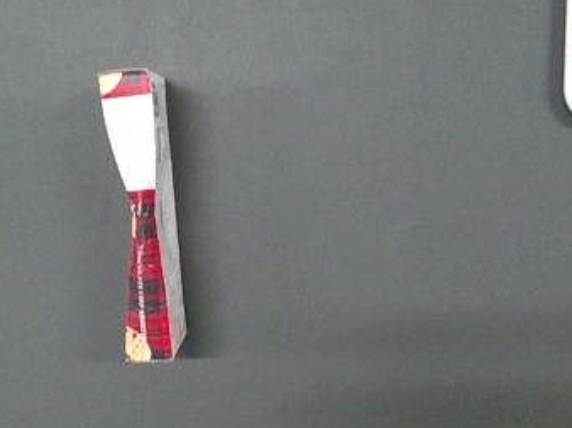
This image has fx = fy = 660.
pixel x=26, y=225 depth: 24 in
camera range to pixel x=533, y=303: 24 in
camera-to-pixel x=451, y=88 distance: 23 in
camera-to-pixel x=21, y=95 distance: 24 in
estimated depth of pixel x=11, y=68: 24 in
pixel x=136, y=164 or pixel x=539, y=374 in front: pixel x=136, y=164
